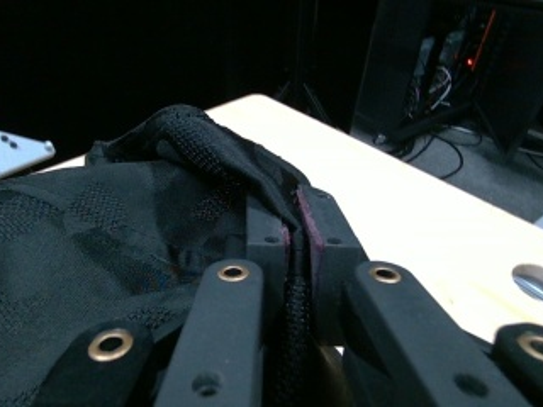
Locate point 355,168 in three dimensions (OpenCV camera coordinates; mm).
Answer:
(119, -50, 528)

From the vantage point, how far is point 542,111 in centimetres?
184.5

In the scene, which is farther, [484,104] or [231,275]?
[484,104]

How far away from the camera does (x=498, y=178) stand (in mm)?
1669

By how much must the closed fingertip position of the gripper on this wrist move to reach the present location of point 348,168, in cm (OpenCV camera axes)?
(10.6, -5.3, 41.7)

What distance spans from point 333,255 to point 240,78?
139.6 cm

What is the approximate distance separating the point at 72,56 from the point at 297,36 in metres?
0.69

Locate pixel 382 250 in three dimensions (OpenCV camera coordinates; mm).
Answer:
(122, 51, 408)

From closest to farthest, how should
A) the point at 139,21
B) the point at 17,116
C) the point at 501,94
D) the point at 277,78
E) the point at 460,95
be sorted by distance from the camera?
the point at 17,116 < the point at 139,21 < the point at 277,78 < the point at 501,94 < the point at 460,95

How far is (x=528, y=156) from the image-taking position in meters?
1.80

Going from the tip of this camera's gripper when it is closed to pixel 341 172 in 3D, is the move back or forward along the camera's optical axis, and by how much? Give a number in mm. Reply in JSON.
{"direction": "forward", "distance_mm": 412}

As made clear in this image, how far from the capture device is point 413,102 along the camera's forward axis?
174.2 centimetres

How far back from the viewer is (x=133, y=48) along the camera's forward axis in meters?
1.07

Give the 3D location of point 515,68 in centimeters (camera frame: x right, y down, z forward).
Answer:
(108.2, -60.1, 167.1)

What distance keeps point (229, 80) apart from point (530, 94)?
127.6 cm

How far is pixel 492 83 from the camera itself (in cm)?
181.7

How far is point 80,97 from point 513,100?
1.77 m

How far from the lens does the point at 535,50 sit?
61.64 inches

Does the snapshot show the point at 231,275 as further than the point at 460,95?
No

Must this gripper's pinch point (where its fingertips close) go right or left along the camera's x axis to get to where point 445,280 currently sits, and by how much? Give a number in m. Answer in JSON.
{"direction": "right", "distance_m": 0.172}

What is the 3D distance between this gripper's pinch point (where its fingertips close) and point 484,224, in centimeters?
41.2

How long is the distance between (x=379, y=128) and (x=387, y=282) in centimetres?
171.2

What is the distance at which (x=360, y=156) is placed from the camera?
552 mm

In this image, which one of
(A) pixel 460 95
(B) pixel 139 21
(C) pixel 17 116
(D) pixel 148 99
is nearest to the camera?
(C) pixel 17 116

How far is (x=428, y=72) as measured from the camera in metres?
1.76

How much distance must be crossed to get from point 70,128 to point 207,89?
1.589 ft

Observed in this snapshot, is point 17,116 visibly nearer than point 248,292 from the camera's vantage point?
No
